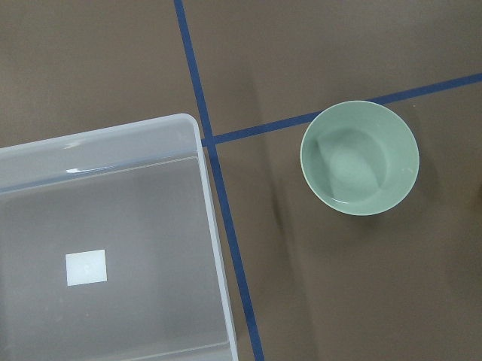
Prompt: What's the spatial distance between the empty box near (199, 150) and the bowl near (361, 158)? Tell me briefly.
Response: Around 0.196 metres.

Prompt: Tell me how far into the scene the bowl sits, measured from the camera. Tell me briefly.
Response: Depth: 0.403 metres.

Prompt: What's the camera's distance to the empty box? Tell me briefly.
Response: Around 0.314 metres.

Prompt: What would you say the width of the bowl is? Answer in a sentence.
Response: It's about 0.120 metres across.

